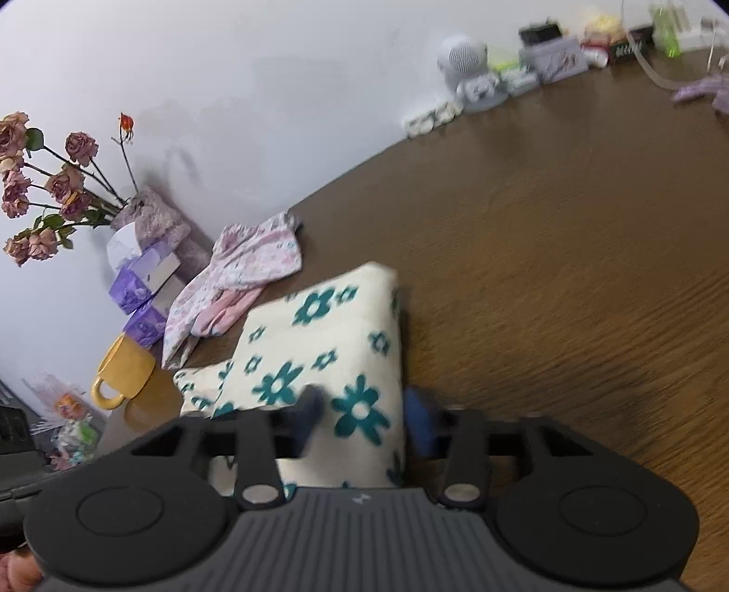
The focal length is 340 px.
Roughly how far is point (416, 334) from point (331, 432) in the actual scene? Roughly 10.0 cm.
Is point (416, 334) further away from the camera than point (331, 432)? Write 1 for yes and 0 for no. 1
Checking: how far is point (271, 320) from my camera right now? Somewhere near 23.8 cm.
